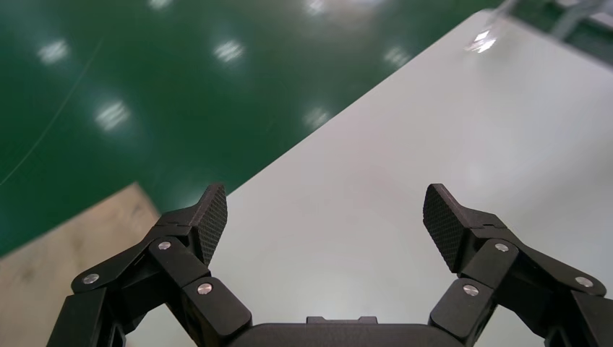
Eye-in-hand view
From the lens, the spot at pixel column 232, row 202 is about 20.1 inches away.
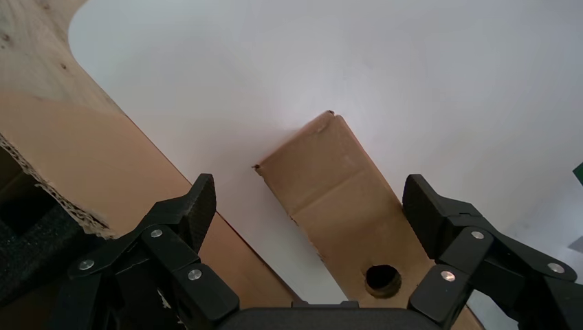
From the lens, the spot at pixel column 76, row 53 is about 13.8 inches away.
